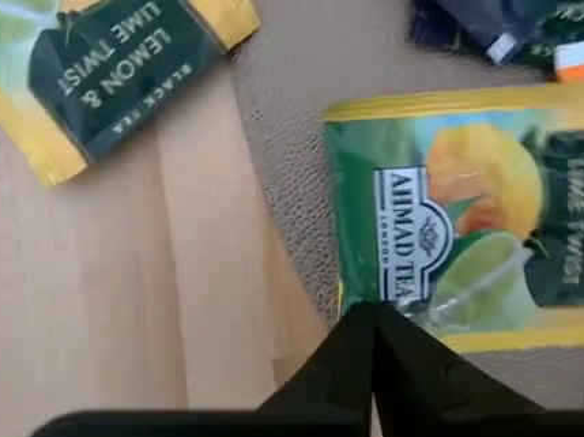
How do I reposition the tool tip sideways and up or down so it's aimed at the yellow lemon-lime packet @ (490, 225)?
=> right: 2.6 cm, up: 2.7 cm
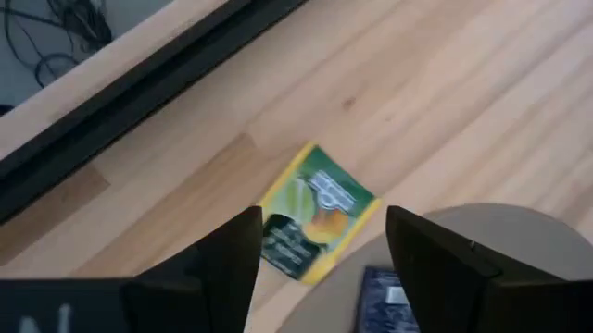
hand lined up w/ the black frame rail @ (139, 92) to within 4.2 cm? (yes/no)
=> no
